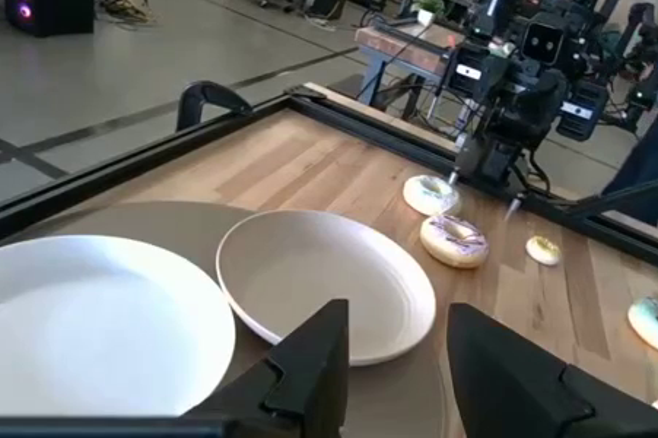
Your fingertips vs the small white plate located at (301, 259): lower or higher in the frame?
lower
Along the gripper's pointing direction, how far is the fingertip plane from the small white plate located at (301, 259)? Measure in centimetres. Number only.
34.6
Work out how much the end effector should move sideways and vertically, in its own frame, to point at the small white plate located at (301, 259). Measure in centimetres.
7.6 to the left, 12.0 down
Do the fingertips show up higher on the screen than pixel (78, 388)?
yes
